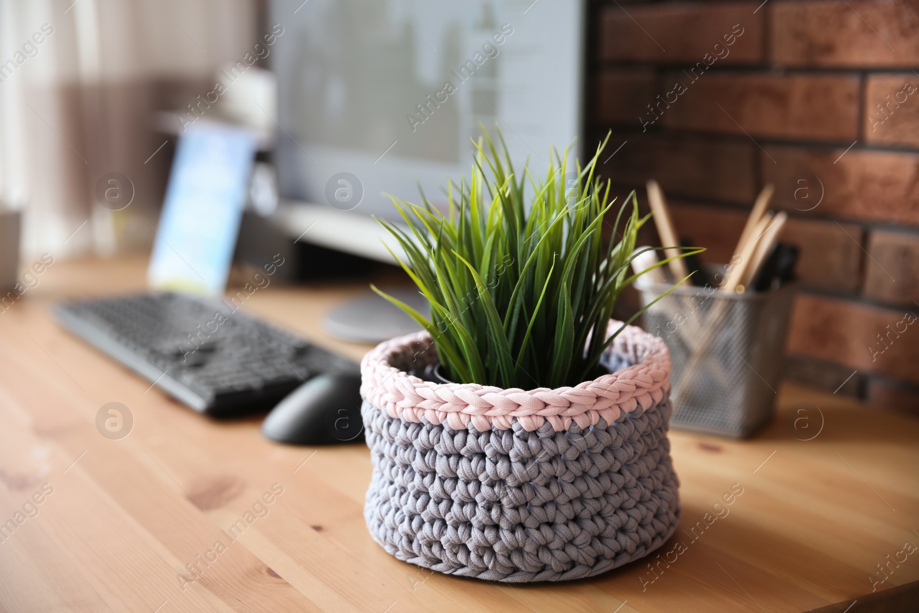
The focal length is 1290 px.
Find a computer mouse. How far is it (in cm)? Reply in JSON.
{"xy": [318, 413], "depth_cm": 77.9}
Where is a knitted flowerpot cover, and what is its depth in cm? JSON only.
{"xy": [521, 465], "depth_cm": 61.5}
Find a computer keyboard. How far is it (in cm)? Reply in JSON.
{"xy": [201, 350], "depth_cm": 90.0}
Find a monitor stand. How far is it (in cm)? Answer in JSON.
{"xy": [375, 317], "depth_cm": 101.1}
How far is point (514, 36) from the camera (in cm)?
87.2
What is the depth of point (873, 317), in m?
0.854
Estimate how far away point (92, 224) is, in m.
1.332
